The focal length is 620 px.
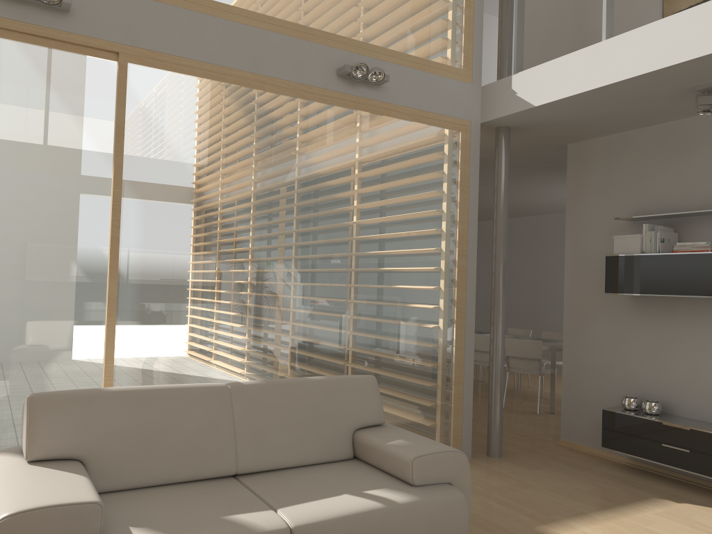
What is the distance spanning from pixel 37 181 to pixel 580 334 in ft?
14.3

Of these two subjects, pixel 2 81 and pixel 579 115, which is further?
pixel 579 115

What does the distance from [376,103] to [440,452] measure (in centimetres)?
259

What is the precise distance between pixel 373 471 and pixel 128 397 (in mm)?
1225

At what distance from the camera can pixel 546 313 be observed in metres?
10.6

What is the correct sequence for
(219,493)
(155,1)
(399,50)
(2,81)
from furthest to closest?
1. (399,50)
2. (155,1)
3. (2,81)
4. (219,493)

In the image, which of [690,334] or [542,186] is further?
[542,186]

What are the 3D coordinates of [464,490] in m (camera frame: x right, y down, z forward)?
(0.53, 1.09, 3.01)

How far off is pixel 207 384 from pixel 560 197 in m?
6.95

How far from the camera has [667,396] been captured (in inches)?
185

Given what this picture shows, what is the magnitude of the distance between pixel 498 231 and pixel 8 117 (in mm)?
3527

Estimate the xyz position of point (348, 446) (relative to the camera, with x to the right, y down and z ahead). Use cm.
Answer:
(-4, 95, 325)

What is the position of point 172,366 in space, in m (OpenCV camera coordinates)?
(-1.10, 0.59, 3.70)

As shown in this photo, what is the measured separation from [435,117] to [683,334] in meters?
2.47

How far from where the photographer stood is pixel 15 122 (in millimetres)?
3305

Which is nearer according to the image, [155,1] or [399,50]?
[155,1]

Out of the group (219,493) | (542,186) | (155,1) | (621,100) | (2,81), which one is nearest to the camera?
(219,493)

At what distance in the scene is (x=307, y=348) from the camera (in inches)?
164

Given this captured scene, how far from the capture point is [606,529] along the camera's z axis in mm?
3541

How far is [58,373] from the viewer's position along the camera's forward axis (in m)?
3.40

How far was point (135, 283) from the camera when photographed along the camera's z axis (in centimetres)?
359

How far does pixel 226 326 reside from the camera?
387cm

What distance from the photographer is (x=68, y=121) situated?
135 inches
